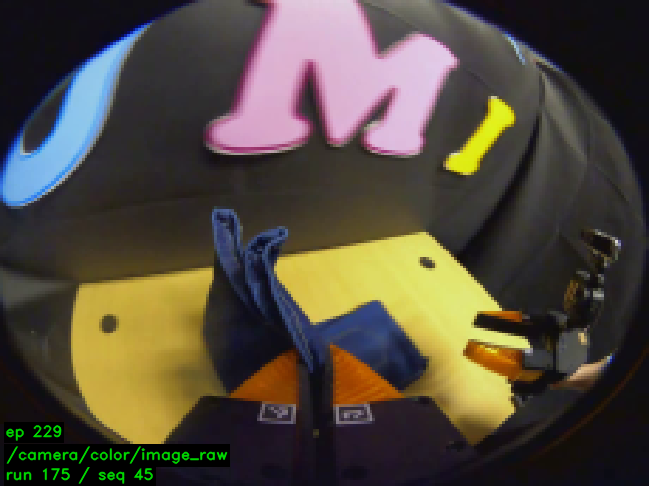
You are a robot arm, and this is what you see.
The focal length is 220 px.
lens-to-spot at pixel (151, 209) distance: 0.229 m
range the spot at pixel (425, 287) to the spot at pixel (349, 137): 0.444 m
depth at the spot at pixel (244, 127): 0.201 m
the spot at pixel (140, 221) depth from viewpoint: 0.235 m
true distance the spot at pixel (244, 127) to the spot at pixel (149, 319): 0.433 m
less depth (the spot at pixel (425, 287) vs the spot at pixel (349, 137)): the spot at pixel (349, 137)
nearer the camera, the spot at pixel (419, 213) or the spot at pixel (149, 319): the spot at pixel (149, 319)
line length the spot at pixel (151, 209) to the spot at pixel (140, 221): 0.036 m
